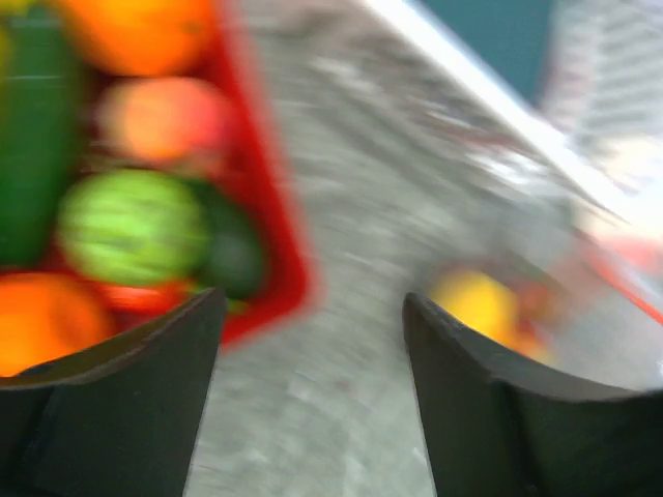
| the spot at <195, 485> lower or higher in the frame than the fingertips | lower |
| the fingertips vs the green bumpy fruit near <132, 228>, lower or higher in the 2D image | lower |
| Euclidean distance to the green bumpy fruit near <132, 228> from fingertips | 13.8 cm |
